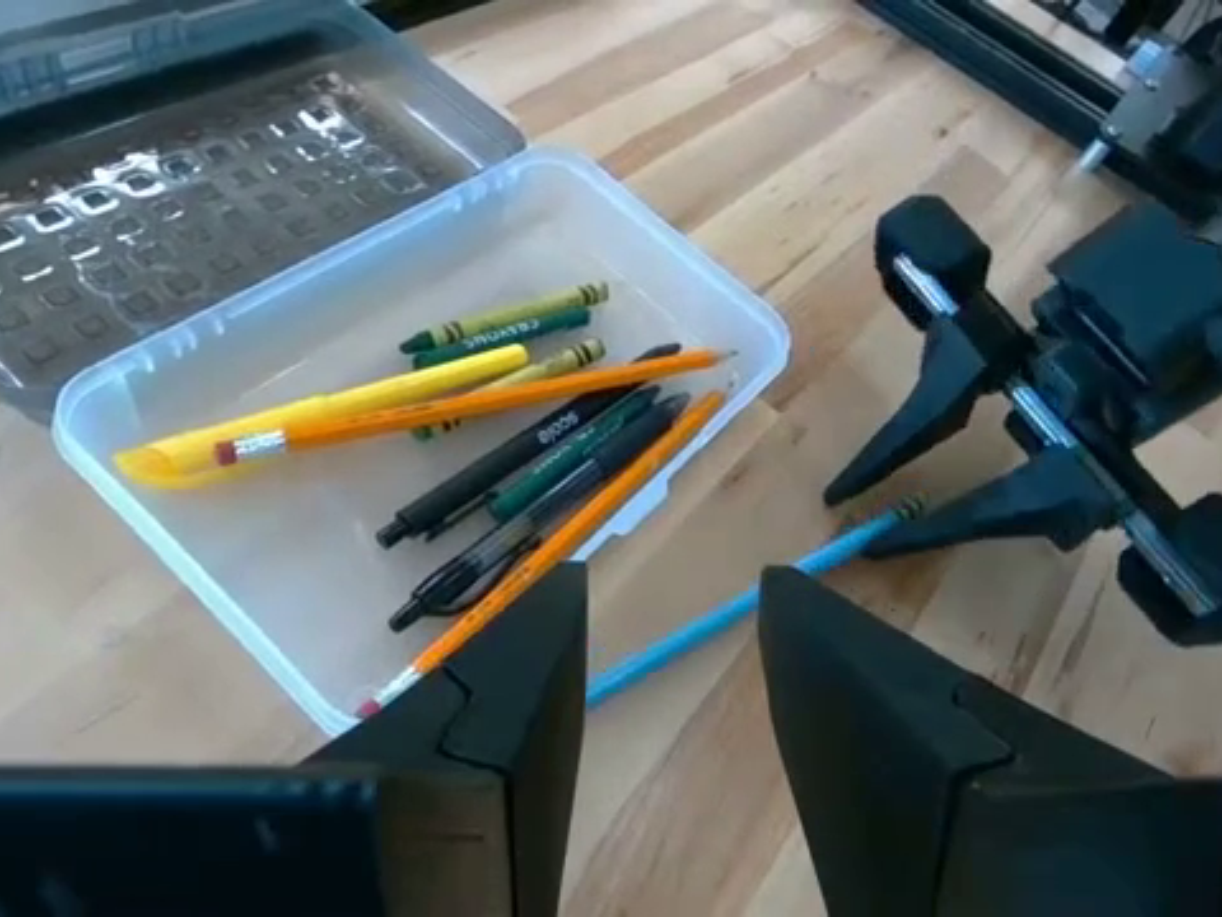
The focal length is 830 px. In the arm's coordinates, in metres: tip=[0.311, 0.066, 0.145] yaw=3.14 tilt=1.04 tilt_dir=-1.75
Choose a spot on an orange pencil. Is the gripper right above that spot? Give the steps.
Orange pencil: at (614, 495)
Where the gripper would land: (491, 869)
Gap right in the image: about 0.029 m
Gap up in the image: about 0.117 m
Image right, in the arm's axes = (cos(yaw), sin(yaw)) = (cos(3.14), sin(3.14)) = (-1.000, 0.002)
Image up, in the arm's axes = (-sin(yaw), cos(yaw)) = (-0.002, -1.000)
Move = gap right * image right + gap up * image up = 0.029 * (-1.000, 0.002) + 0.117 * (-0.002, -1.000) = (-0.029, -0.117) m
New position = tip + move = (0.311, 0.066) + (-0.029, -0.117) = (0.282, -0.051) m
Distance to move = sqrt((-0.029)^2 + (-0.117)^2) = 0.121 m
Lined up (within 0.02 m)? 0.121 >= 0.02, so no
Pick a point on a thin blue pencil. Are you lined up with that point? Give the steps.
Thin blue pencil: at (841, 548)
Where the gripper would land: (491, 869)
Gap right in the image: about 0.120 m
Gap up in the image: about 0.115 m
Image right, in the arm's axes = (cos(yaw), sin(yaw)) = (cos(3.14), sin(3.14)) = (-1.000, 0.002)
Image up, in the arm's axes = (-sin(yaw), cos(yaw)) = (-0.002, -1.000)
Move = gap right * image right + gap up * image up = 0.120 * (-1.000, 0.002) + 0.115 * (-0.002, -1.000) = (-0.120, -0.115) m
New position = tip + move = (0.311, 0.066) + (-0.120, -0.115) = (0.191, -0.049) m
Distance to move = sqrt((-0.120)^2 + (-0.115)^2) = 0.166 m
Lined up (within 0.02 m)? 0.166 >= 0.02, so no
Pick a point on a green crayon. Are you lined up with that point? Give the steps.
Green crayon: at (563, 319)
Where the gripper would land: (491, 869)
Gap right in the image: about 0.007 m
Gap up in the image: about 0.200 m
Image right, in the arm's axes = (cos(yaw), sin(yaw)) = (cos(3.14), sin(3.14)) = (-1.000, 0.002)
Image up, in the arm's axes = (-sin(yaw), cos(yaw)) = (-0.002, -1.000)
Move = gap right * image right + gap up * image up = 0.007 * (-1.000, 0.002) + 0.200 * (-0.002, -1.000) = (-0.007, -0.200) m
New position = tip + move = (0.311, 0.066) + (-0.007, -0.200) = (0.304, -0.134) m
Distance to move = sqrt((-0.007)^2 + (-0.200)^2) = 0.200 m
Lined up (within 0.02 m)? 0.200 >= 0.02, so no
